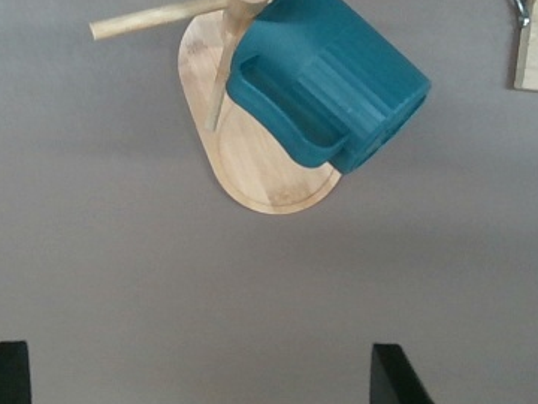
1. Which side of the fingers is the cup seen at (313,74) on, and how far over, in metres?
right 0.052 m
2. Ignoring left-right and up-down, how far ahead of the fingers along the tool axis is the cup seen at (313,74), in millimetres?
164 mm
